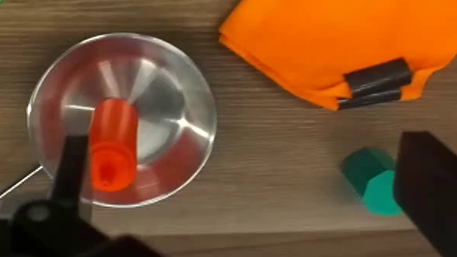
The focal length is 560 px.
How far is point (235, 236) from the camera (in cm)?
47.3
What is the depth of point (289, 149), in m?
0.447
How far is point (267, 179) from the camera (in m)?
0.456
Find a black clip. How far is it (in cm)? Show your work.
Position in the image: (375, 83)
Edge pixels: (349, 87), (412, 76)
Apparent size = √((412 - 349)² + (87 - 76)²) = 64 px
Real size ≈ 4.5 cm
Depth = focal length × real size / apparent size = 560 × 4.5 / 64 = 39.4 cm
